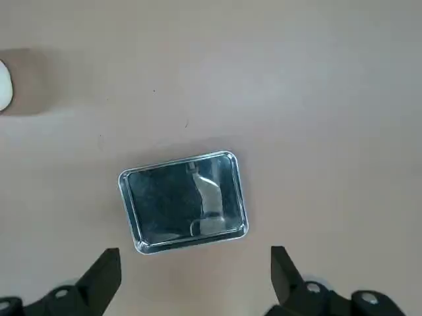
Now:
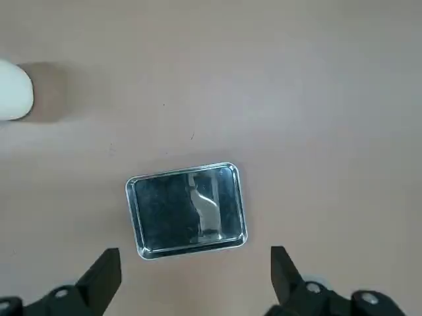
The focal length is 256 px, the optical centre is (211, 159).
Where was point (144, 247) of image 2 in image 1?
[142, 241]
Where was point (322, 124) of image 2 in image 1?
[326, 105]
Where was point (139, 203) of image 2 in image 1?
[134, 197]
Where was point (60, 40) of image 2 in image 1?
[36, 22]
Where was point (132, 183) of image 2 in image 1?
[125, 176]
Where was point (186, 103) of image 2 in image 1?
[179, 88]
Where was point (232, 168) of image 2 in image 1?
[230, 156]
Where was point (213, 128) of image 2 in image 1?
[209, 114]
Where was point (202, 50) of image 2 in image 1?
[194, 28]
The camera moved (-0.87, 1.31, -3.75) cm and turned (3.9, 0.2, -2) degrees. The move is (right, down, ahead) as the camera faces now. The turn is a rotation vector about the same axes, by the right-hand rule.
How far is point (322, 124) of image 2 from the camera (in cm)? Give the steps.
Match in image 1: (326, 105)
Lens distortion: small
Without the rotation = (326, 105) rotated by (-3.9, -0.2, 2) degrees = (325, 127)
Disparity in x = 325 − 322 = 3 px, too small to triangulate
Depth ≈ 59.7 cm
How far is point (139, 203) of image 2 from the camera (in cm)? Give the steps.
Match in image 1: (134, 197)
Lens distortion: small
Without the rotation = (134, 197) rotated by (-3.9, -0.2, 2) degrees = (130, 212)
Disparity in x = 130 − 139 = -9 px, too small to triangulate
Depth ≈ 61.0 cm
